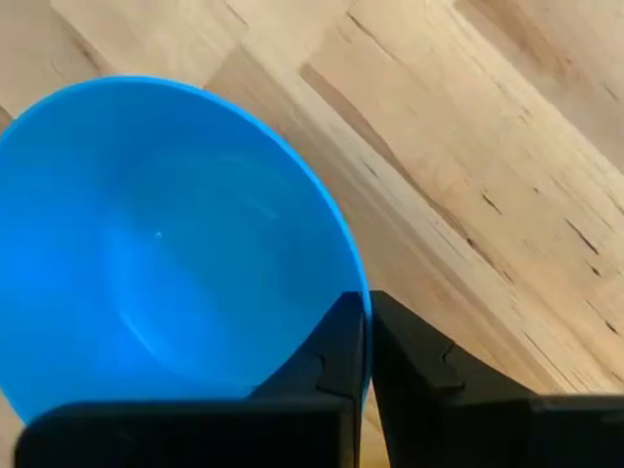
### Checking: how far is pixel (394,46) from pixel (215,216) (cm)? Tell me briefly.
My estimate is 8.2 cm.

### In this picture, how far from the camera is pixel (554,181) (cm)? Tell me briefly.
It's 13.2 cm away.

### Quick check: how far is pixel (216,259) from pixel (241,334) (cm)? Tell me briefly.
It comes to 2.9 cm.

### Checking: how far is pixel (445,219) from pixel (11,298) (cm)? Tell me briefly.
I get 14.2 cm.

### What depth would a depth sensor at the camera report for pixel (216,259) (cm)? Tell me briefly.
It's roughly 15.2 cm from the lens.

